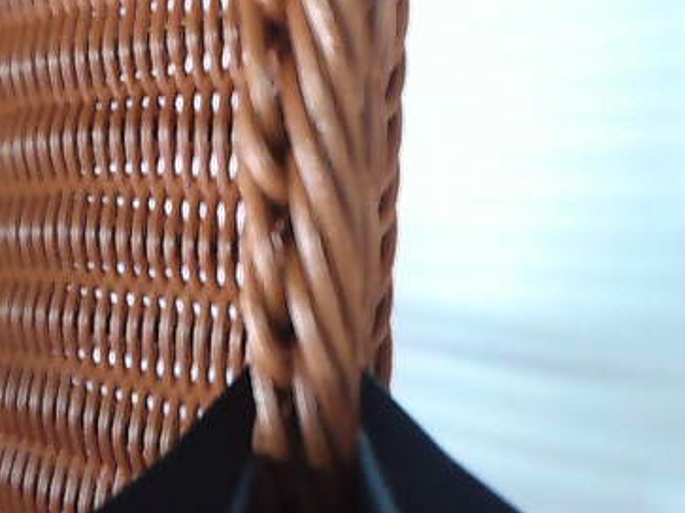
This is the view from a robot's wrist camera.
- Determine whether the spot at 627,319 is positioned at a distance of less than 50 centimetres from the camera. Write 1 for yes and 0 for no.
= 1
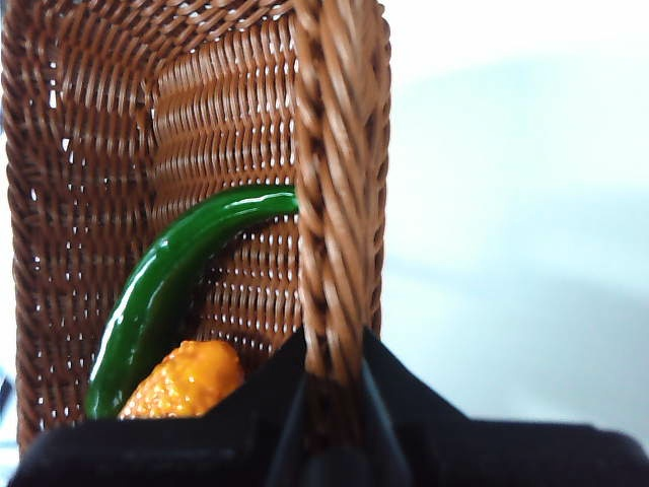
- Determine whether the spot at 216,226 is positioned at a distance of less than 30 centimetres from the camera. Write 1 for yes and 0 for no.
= 1
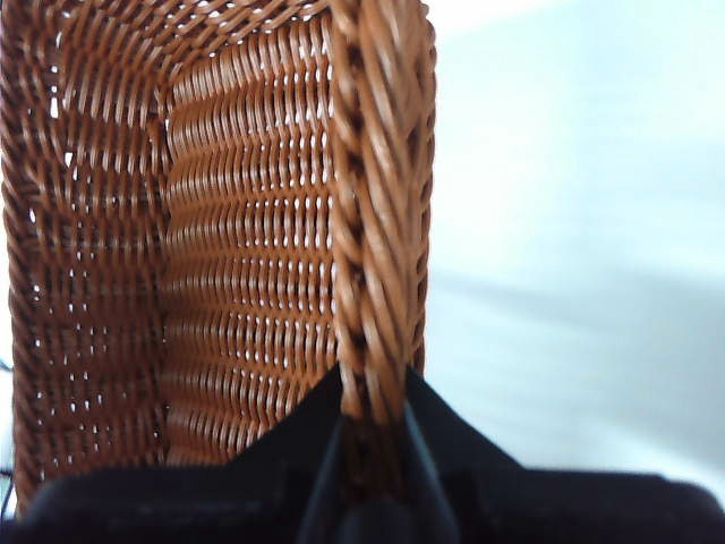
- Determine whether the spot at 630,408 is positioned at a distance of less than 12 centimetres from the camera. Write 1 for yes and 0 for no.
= 0
